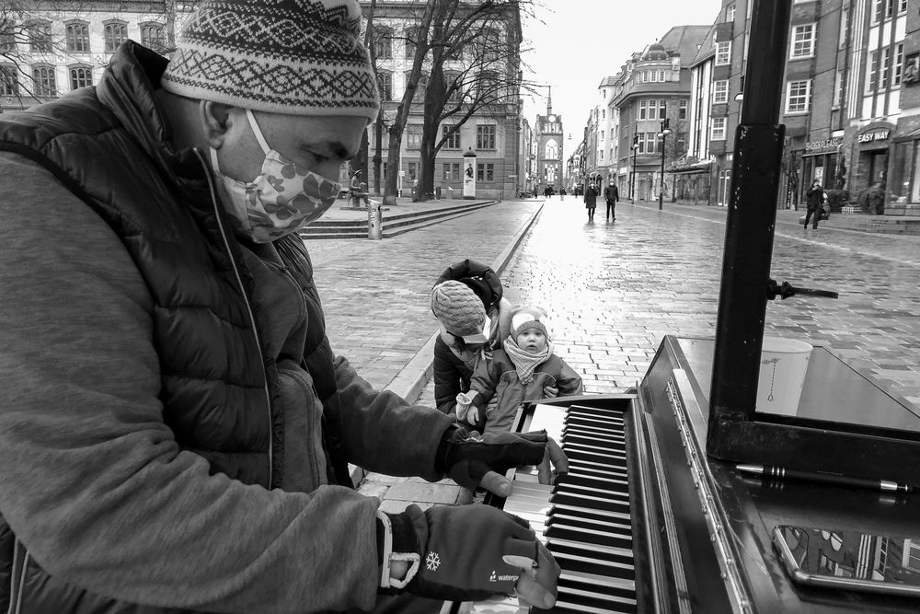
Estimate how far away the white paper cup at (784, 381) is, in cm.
176.7
